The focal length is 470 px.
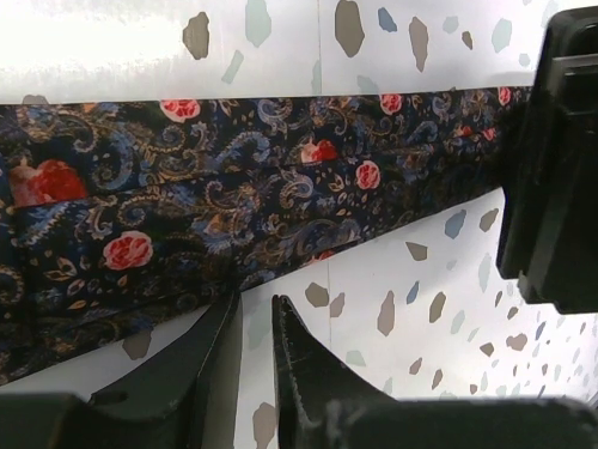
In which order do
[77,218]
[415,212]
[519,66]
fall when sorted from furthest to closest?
[519,66]
[415,212]
[77,218]

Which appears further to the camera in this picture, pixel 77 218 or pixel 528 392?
pixel 528 392

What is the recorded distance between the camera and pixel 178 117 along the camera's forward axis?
4.73 inches

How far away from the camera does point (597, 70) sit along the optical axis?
0.382 ft

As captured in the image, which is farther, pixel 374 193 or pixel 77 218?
pixel 374 193

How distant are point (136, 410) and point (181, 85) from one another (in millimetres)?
92

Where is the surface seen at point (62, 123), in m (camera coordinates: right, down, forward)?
(-0.053, -0.023, 0.103)

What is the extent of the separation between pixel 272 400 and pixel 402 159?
0.102 m

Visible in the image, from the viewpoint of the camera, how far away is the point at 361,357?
0.662 ft

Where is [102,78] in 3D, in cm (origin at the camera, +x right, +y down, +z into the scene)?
(-4.9, -3.7, 11.5)

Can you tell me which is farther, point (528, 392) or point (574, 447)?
point (528, 392)

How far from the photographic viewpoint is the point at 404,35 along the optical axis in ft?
0.604

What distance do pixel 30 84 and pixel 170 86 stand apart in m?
0.035

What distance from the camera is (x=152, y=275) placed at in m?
0.118

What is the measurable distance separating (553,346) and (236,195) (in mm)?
314

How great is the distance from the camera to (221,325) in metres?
0.111

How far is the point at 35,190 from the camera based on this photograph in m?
0.099

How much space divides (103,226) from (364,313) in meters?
0.122

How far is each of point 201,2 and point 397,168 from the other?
8.9cm

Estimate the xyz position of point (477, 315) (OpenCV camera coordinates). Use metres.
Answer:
(0.100, 0.051, 0.263)

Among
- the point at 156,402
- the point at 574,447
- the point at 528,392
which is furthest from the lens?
the point at 528,392

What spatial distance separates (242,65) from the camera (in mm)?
140

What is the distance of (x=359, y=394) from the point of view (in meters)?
0.074
